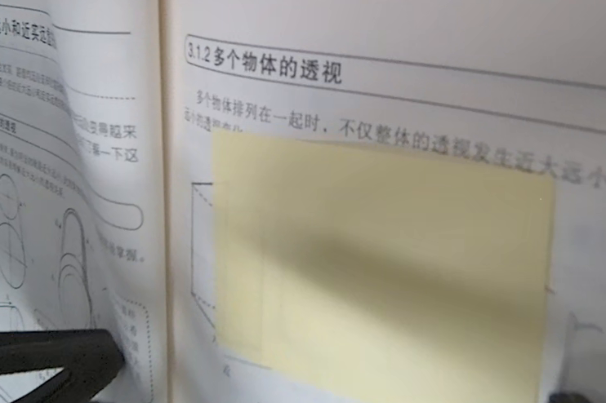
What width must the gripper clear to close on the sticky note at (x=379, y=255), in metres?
Approximately 0.055 metres

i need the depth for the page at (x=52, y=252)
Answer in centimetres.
Approximately 20.8 centimetres

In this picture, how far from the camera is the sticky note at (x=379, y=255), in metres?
Approximately 0.118 metres

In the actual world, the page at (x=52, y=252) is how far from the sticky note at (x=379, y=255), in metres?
Approximately 0.149 metres

